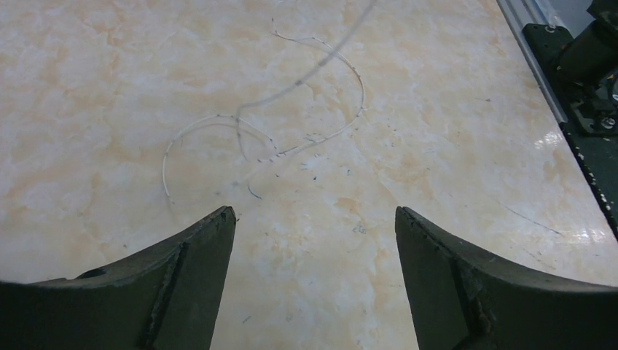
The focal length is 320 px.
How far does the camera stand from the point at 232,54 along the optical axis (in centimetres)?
36.0

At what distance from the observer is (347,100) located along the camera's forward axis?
0.35m

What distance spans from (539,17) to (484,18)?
9.9cm

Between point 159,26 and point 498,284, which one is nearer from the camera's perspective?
point 498,284

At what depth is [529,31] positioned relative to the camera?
455 millimetres

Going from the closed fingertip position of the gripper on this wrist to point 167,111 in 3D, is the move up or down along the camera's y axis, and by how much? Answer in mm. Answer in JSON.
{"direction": "up", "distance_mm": 83}

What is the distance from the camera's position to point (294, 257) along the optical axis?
0.853ft

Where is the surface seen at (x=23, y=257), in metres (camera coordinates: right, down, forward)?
(-0.215, 0.061, 0.231)

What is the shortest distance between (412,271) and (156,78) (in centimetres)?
32.1

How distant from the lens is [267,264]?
25.4cm

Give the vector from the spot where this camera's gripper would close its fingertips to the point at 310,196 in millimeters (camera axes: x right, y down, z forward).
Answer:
(-3, 0, 140)

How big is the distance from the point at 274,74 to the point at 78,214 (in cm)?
23.0

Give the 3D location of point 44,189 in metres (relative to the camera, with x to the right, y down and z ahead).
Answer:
(-0.223, 0.012, 0.257)

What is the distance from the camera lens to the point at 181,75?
0.34 m

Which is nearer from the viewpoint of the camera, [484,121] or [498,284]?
[498,284]

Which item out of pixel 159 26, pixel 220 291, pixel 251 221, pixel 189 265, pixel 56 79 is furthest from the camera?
pixel 159 26

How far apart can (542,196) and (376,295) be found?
21.6 centimetres

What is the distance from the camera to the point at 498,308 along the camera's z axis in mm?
64

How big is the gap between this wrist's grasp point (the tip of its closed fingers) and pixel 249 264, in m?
0.13

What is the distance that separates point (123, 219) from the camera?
254 millimetres

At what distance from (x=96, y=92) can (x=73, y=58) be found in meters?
0.06

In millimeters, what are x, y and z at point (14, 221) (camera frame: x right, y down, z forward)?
(-232, 36, 242)

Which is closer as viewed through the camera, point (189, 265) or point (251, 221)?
point (189, 265)

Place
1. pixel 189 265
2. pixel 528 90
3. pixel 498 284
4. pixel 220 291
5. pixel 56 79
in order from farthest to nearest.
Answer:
pixel 528 90
pixel 56 79
pixel 220 291
pixel 189 265
pixel 498 284

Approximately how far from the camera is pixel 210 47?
0.36m

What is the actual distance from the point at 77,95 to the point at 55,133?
0.04m

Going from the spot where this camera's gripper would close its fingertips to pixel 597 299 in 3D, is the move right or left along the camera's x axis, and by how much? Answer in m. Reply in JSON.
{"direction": "right", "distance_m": 0.038}
